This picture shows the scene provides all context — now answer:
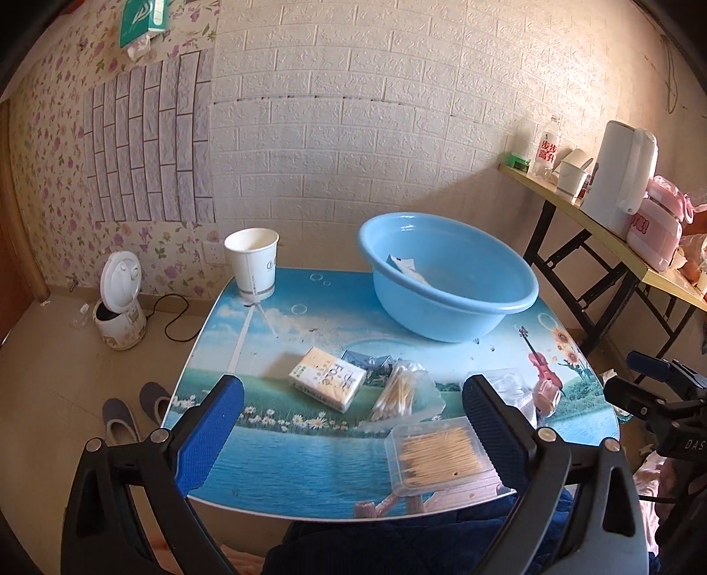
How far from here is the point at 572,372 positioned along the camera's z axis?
31.1 centimetres

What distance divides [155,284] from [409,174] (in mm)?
1118

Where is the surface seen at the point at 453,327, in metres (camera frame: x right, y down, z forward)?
(0.118, 0.032, 0.302)

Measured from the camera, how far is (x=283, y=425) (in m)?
0.232

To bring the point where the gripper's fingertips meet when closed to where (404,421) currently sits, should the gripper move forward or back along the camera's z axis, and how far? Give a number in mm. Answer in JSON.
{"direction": "forward", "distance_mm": 99}

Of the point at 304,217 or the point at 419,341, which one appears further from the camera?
the point at 304,217

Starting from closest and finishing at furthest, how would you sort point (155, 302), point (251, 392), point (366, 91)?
point (251, 392), point (366, 91), point (155, 302)

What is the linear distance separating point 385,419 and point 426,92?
2.569 feet

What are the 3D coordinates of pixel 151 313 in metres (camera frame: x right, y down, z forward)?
(-0.944, 0.063, 1.021)

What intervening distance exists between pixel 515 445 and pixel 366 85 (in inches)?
31.58

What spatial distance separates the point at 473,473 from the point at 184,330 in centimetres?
113.9

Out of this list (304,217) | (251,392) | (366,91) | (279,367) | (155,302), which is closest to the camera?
(251,392)

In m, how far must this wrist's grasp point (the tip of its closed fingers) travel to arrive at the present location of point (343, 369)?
0.141

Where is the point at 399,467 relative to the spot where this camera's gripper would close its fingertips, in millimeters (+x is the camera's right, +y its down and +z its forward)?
(41, 111, 71)

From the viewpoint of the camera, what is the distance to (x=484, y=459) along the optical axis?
21.2 cm

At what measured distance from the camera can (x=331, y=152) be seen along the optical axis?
2.286ft

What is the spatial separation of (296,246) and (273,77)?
557 millimetres

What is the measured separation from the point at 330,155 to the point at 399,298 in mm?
577

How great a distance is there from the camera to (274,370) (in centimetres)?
28.2

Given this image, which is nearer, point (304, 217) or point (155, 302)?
point (304, 217)

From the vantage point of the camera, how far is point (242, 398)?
0.106 m

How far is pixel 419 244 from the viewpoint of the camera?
451 mm

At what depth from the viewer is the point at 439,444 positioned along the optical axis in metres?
0.218

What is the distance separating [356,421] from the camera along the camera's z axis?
245 mm

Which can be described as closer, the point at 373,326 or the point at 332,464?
the point at 332,464

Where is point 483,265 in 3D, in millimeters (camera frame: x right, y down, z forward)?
(222, -59, 422)

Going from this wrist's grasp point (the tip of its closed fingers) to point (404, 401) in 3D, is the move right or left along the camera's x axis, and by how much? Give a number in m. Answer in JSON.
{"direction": "right", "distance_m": 0.051}
